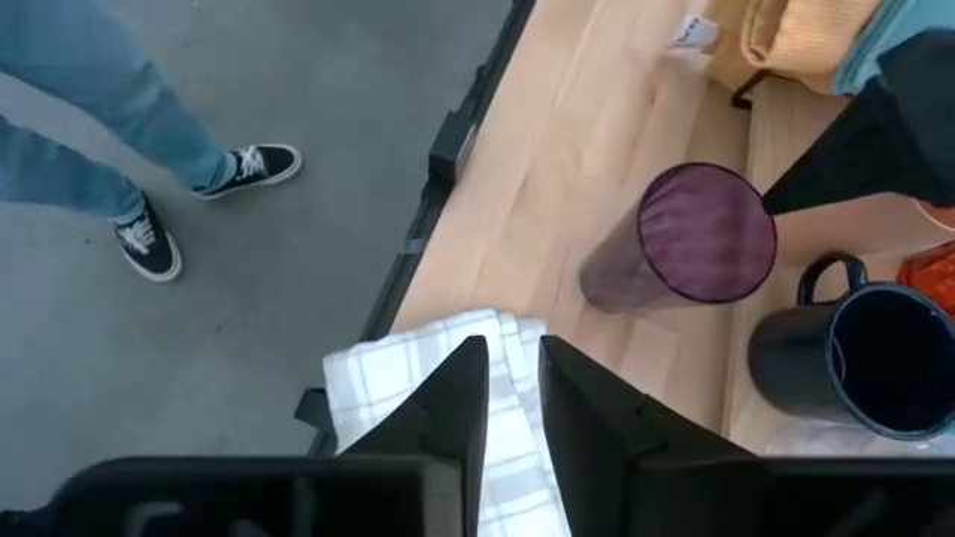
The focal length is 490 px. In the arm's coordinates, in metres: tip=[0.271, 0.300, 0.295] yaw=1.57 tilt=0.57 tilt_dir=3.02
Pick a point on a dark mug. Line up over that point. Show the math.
Dark mug: pixel (866, 358)
Spot straight below the gripper: (459, 367)
Error right in the image ≈ 0.320 m
Error up in the image ≈ 0.006 m
Image right, in the arm's axes = (cos(yaw), sin(yaw)) = (cos(1.57), sin(1.57)) = (0.001, 1.000)
Image up, in the arm's axes = (-sin(yaw), cos(yaw)) = (-1.000, 0.001)
Move = error right * image right + error up * image up = 0.320 * (0.001, 1.000) + 0.006 * (-1.000, 0.001) = (-0.006, 0.320) m
Target = tip + move = (0.271, 0.300) + (-0.006, 0.320) = (0.265, 0.620) m
Distance to move = sqrt((-0.006)^2 + 0.320^2) = 0.320 m
Already lined up (within 0.02 m)? 0.320 >= 0.02, so no
